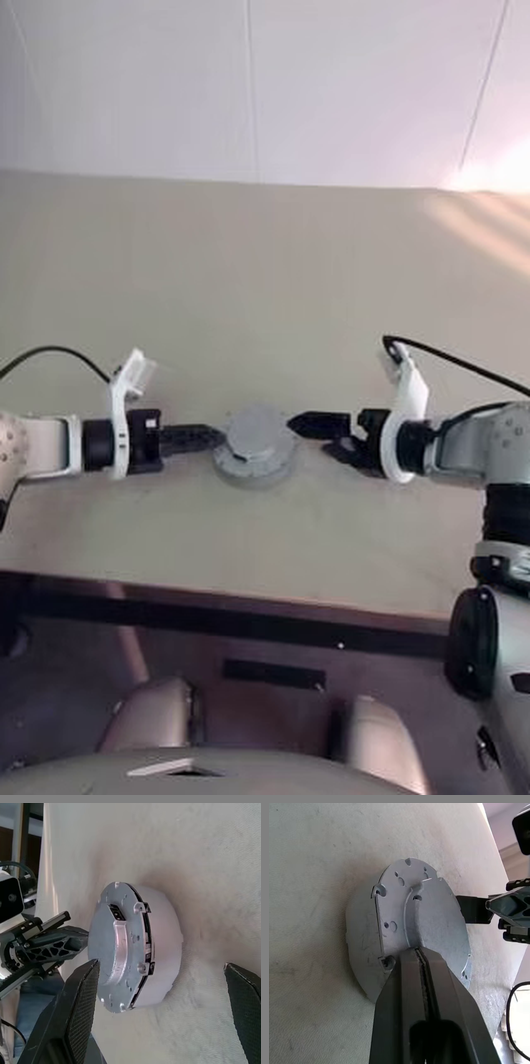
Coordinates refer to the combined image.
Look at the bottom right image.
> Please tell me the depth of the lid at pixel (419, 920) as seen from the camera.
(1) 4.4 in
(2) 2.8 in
1
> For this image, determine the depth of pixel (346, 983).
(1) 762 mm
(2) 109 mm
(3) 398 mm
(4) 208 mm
2
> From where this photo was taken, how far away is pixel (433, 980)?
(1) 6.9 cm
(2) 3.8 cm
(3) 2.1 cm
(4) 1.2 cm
1
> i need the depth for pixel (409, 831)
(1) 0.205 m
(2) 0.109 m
1
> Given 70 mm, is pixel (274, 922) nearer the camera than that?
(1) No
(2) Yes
1
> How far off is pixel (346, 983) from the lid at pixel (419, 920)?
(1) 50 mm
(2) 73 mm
1
